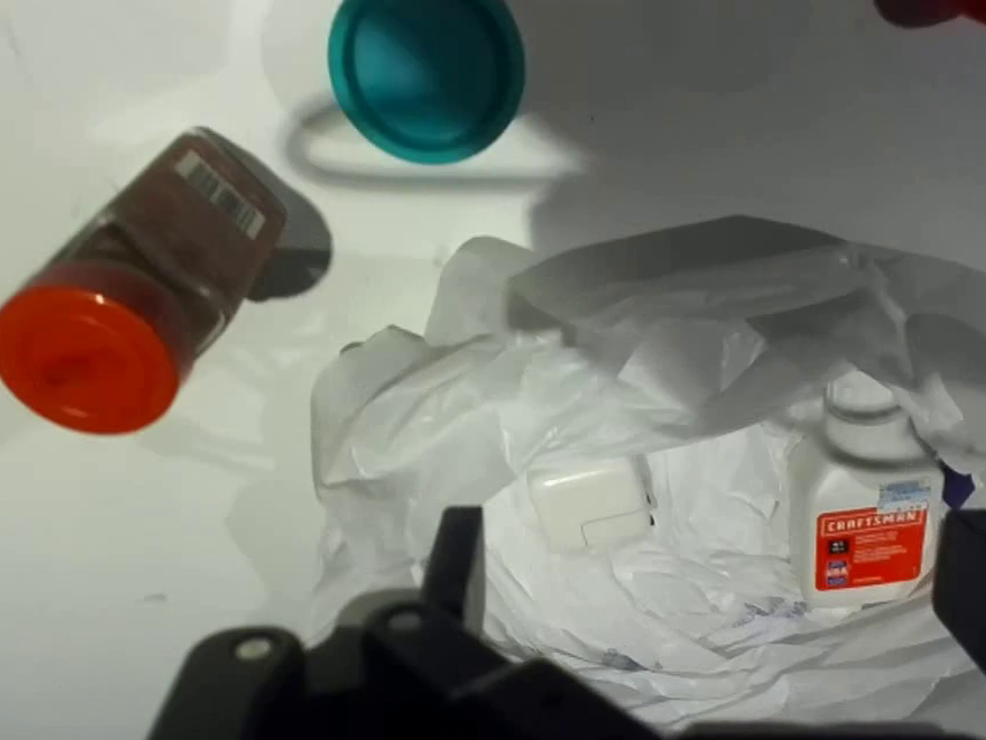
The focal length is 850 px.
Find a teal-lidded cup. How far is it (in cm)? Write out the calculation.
Location: (425, 53)
Opposite edges: (331, 81), (523, 81)
Size in the image = 523 - 331 = 192 px
Physical size ≈ 4.9 cm
Depth = focal length × physical size / size in the image = 850 × 4.9 / 192 = 21.7 cm
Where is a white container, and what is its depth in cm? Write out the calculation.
Location: (866, 471)
Opposite edges: (789, 488), (941, 488)
Size in the image = 941 - 789 = 152 px
Physical size ≈ 5.8 cm
Depth = focal length × physical size / size in the image = 850 × 5.8 / 152 = 32.4 cm
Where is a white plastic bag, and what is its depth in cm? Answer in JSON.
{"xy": [599, 353], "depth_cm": 27.3}
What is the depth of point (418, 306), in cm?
31.9
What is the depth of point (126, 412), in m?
0.21
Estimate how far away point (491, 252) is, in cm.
30.7
